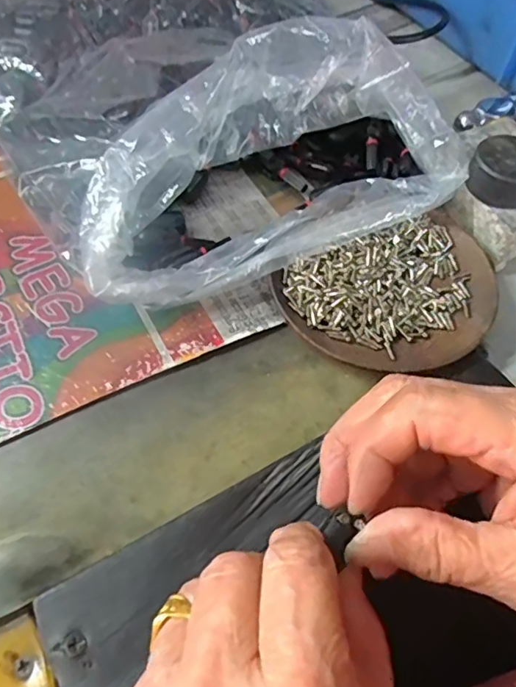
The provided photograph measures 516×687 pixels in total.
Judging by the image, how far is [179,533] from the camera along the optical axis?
0.221m

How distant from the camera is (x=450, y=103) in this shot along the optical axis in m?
0.407

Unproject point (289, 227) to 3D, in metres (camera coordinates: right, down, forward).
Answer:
(0.017, -0.062, 0.291)

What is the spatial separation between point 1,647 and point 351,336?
0.197m

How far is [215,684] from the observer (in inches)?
5.06

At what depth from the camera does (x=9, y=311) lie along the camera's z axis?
0.943ft

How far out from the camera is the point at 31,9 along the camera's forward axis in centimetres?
37.5

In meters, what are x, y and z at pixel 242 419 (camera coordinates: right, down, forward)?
(-0.007, 0.036, 0.261)

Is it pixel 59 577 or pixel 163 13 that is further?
pixel 163 13

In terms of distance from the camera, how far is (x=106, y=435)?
0.833ft

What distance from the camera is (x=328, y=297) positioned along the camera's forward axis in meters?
0.282

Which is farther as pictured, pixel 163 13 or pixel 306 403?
pixel 163 13

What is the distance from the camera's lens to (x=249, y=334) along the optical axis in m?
0.282

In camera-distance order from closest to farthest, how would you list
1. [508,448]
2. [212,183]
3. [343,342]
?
[508,448] < [343,342] < [212,183]

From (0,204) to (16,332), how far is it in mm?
94

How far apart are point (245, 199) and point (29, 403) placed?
0.569 feet

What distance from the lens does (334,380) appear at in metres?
0.274

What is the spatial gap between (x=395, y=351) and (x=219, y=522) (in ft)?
0.384

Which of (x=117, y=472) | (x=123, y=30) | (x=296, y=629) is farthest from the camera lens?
(x=123, y=30)

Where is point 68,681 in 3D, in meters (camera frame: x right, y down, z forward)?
(-0.067, 0.119, 0.196)

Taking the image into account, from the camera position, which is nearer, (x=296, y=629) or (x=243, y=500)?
(x=296, y=629)

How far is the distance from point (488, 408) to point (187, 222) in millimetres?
213

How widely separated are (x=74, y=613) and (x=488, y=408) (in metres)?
0.163
